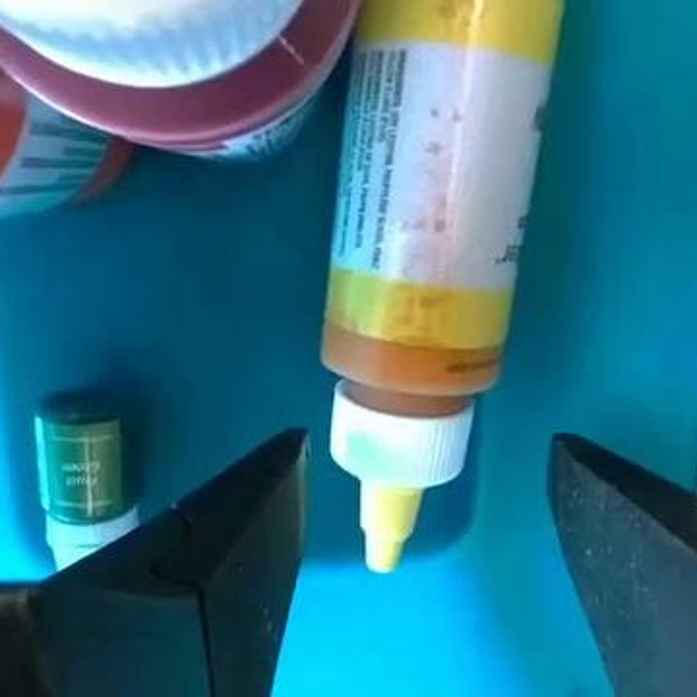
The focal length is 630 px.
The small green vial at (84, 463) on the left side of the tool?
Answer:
Yes
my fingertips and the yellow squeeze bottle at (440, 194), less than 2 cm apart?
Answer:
No
